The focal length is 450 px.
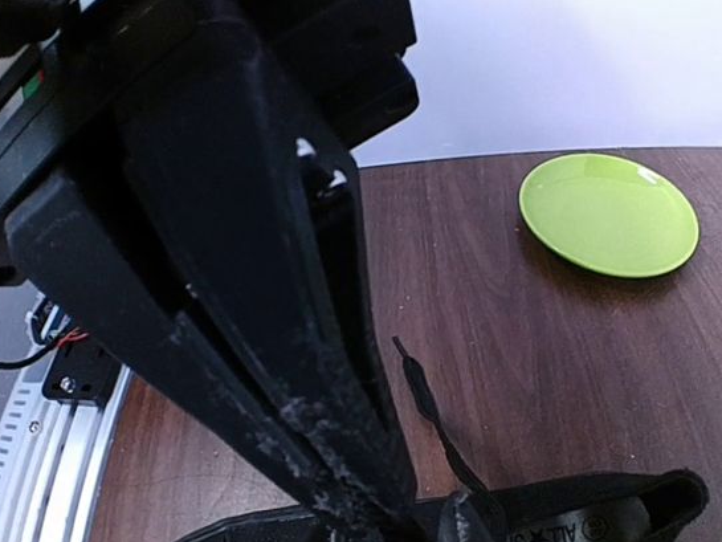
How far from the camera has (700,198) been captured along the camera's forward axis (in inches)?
12.95

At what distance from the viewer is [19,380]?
0.307m

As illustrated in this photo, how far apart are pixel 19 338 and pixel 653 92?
0.714 meters

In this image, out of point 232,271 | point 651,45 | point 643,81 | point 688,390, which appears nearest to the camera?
point 232,271

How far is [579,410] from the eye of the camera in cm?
22.8

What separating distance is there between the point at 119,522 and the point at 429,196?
34.4cm

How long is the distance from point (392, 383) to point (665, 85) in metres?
0.450

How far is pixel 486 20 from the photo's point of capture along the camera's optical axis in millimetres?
377

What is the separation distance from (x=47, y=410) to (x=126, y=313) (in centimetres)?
33.0

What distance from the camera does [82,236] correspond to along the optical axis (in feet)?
0.177

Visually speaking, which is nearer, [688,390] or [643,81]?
[688,390]

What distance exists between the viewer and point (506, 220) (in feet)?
1.138

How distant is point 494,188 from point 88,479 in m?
0.393

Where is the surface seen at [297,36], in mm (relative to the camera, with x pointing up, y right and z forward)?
(38, -11, 66)

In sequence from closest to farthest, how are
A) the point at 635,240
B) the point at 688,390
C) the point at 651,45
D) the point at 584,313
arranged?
the point at 688,390, the point at 584,313, the point at 635,240, the point at 651,45

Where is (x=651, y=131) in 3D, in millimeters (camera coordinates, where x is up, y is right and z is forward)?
(168, 345, 442)

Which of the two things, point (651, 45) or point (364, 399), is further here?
point (651, 45)

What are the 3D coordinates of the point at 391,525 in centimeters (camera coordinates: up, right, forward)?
(-4.8, 0.5, 7.5)

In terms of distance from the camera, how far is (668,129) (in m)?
0.436

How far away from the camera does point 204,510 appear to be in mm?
224

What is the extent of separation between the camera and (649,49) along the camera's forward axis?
14.68 inches

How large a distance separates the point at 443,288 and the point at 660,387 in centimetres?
16.1

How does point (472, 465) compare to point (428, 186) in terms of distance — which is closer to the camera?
point (472, 465)
